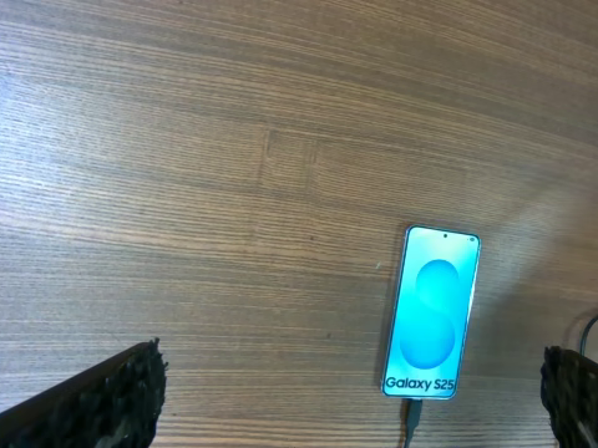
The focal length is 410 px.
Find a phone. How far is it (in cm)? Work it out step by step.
Location: (441, 250)
Endpoints: (417, 397), (445, 230)
Apparent span = sqrt((445 - 417)^2 + (397 - 230)^2) = 169 px
Physical span ≈ 14.5 cm
Distance from the camera = focal length * physical span / apparent span = 410 * 14.5 / 169 = 35.2 cm
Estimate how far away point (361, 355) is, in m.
0.336
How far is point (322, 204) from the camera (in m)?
0.321
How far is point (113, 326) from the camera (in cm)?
28.1
